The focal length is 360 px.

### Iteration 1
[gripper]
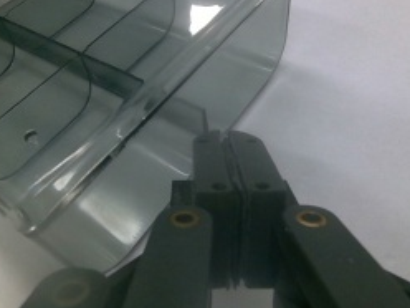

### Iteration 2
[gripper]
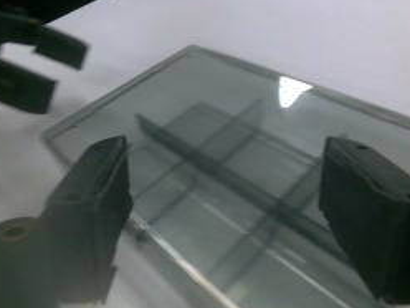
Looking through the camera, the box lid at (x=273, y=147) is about 231 millimetres away.
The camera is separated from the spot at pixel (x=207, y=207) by 207 millimetres.
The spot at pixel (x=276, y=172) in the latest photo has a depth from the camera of 216 millimetres.
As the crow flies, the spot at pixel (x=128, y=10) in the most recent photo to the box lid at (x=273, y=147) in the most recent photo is 320 millimetres.
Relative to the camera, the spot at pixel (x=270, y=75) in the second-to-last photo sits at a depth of 156 millimetres.
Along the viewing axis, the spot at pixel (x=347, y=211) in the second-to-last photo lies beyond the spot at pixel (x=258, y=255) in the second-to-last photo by 40 millimetres.
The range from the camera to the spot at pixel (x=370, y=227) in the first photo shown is 115 millimetres.
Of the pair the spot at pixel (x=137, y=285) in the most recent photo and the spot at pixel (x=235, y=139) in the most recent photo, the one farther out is the spot at pixel (x=235, y=139) in the most recent photo.
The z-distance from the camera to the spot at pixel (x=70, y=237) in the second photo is 68 millimetres.
